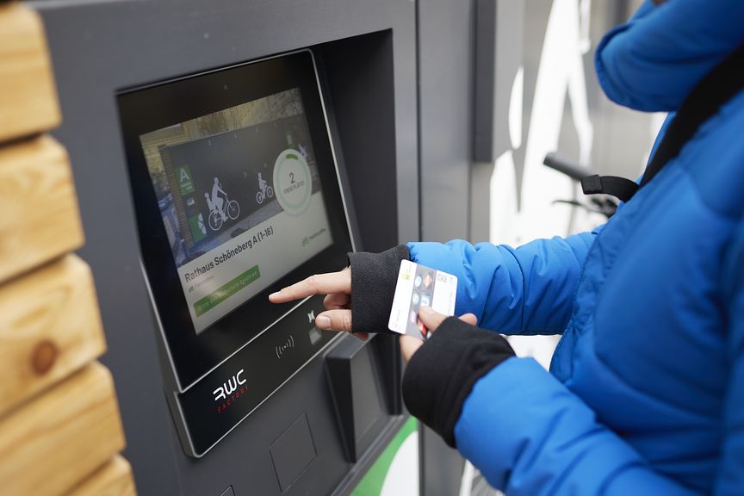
How far does the black fleece cuff near (449, 372) lie from the point of view of this shot? Roughly is fine. Say it as you would aloud.
Nine hundred eighty-four millimetres

what length is the black fleece cuff near (449, 372)
Roughly is fine. Say it as you would aloud.
Ninety-nine millimetres

